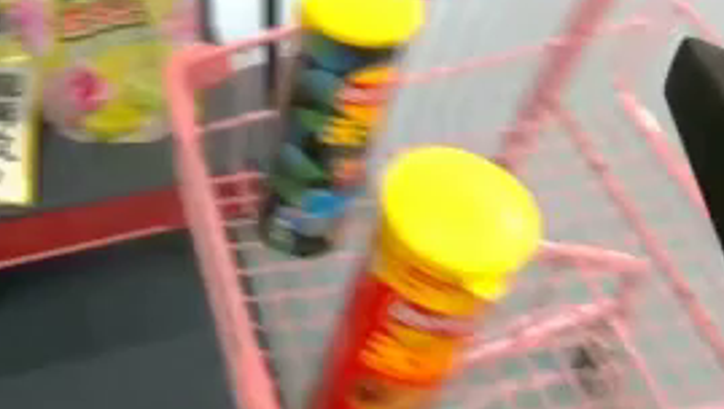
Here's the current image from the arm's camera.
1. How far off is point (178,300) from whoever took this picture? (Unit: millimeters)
1128 millimeters
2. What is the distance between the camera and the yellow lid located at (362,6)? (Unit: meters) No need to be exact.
0.49 meters
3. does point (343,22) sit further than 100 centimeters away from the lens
nope
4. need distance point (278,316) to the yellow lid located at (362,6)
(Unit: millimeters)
785 millimeters
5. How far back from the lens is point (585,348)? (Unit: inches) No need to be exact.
48 inches
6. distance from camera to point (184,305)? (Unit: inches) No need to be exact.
44 inches
